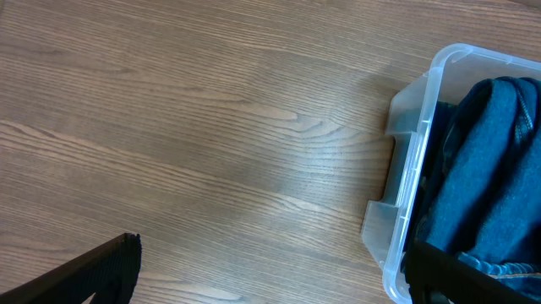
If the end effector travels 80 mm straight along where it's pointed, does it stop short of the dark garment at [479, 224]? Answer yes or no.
Yes.

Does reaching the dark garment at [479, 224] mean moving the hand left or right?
right

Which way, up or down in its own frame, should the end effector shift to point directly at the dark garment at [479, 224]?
Down.

